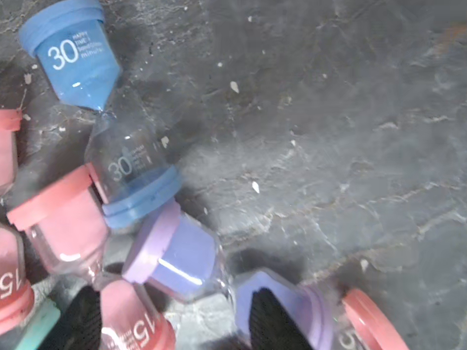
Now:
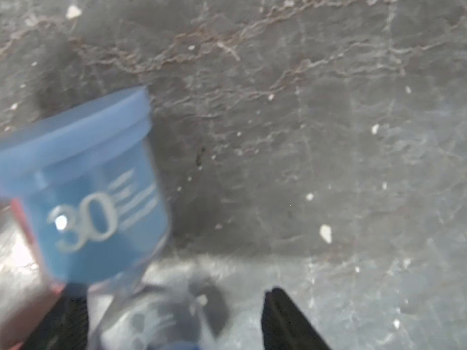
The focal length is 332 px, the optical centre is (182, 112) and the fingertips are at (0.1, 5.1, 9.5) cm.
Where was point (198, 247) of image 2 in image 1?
[157, 104]
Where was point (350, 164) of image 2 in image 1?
[240, 41]
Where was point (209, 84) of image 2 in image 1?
[149, 5]
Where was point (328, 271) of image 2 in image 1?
[241, 111]
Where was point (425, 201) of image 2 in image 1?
[290, 58]
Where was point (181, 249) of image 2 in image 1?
[147, 107]
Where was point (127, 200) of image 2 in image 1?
[83, 44]
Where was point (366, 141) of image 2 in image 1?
[246, 26]
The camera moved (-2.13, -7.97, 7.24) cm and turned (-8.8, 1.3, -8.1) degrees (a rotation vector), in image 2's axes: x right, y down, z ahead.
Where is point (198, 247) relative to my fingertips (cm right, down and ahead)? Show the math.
Same point in image 1: (157, 104)
Lens distortion: small
Without the rotation = (157, 104) rotated by (8.8, -1.3, 8.1) degrees = (154, 48)
Shift in y = 48 − 247 = -199 px
Pixels from centre = 48 − 112 = -64 px
Depth = (focal length × move down − pixels from centre × move ahead) / shift = (332 × (-7.97) − (-64) × 7.24) / (-199) = (-2646.04 − (-463.36)) / (-199) = -2182.68 / (-199) = 11.0 cm
Right of the camera ≈ 0.5 cm
Down from the camera ≈ 4.2 cm
Offset = (right, down, depth) − fingertips = (0.5, 4.2, 11.0) − (0.1, 5.1, 9.5) = (0.4, -0.9, 1.5) cm
Is that point where the fingertips would close? no
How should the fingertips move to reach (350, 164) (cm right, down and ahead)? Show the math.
Same point in image 1: (240, 41)
Lens distortion: small
Without the rotation = (240, 41) rotated by (8.8, -1.3, 8.1) degrees = (248, -5)
Shift in y = -5 − 164 = -169 px
Pixels from centre = -5 − 112 = -117 px
Depth = (focal length × move down − pixels from centre × move ahead) / shift = (332 × (-7.97) − (-117) × 7.24) / (-169) = (-2646.04 − (-847.08)) / (-169) = -1798.96 / (-169) = 10.6 cm
Right of the camera = (x − centre x) × depth / focal length = (350 − 182) × 10.6 / 332 = 5.4 cm
Down from the camera = (y − centre y) × depth / focal length = (164 − 112) × 10.6 / 332 = 1.7 cm
Offset = (right, down, depth) − fingertips = (5.4, 1.7, 10.6) − (0.1, 5.1, 9.5) = (5.3, -3.4, 1.1) cm
Is that point where the fingertips would close? no
